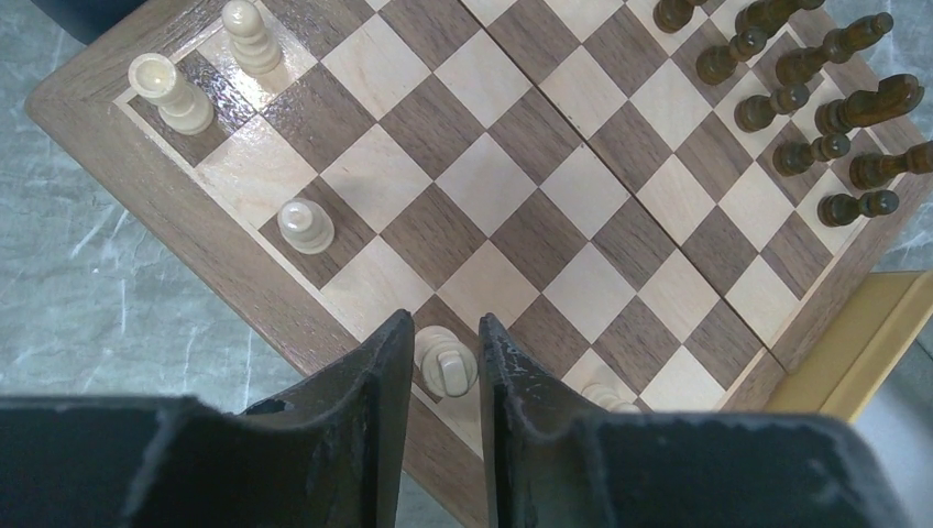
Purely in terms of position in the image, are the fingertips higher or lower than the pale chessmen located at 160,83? lower
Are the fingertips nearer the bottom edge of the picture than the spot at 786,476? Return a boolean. false
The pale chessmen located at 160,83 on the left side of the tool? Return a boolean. true
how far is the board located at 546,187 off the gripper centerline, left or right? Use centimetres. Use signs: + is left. -3.8
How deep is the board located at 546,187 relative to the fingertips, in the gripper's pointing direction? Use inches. 2.6
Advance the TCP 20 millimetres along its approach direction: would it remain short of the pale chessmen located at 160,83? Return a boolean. true
